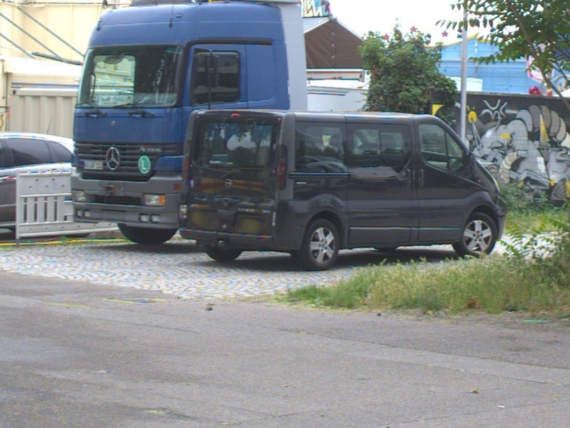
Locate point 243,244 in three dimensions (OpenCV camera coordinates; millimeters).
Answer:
(-502, 368, 23224)

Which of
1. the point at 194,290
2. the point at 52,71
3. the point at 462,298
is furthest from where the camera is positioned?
the point at 52,71

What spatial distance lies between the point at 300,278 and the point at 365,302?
410cm

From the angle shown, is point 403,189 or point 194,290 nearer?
point 194,290

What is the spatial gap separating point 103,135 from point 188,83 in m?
1.86

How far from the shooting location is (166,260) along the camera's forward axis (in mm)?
24136

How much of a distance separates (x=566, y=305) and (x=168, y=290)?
4.94 meters

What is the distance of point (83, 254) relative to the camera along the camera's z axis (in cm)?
2536

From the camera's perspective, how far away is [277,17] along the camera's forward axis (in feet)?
85.9

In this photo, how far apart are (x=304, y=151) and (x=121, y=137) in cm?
430

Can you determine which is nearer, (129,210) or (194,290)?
(194,290)

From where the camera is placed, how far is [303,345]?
1498 centimetres

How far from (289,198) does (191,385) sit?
10.3 meters

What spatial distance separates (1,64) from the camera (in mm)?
35061

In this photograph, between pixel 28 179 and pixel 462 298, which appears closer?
pixel 462 298

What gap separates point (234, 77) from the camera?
26.4m

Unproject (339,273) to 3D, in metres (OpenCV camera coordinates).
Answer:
(0.65, 0.70, 22.74)

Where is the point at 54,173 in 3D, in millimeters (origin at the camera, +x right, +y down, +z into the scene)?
(-3350, -591, 27733)

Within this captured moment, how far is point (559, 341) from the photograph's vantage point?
14990 millimetres

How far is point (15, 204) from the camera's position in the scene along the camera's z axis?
2830cm

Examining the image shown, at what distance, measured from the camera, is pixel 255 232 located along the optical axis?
75.7ft

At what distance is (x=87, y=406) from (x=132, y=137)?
14479 mm

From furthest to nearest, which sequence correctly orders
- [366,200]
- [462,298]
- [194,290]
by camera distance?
1. [366,200]
2. [194,290]
3. [462,298]
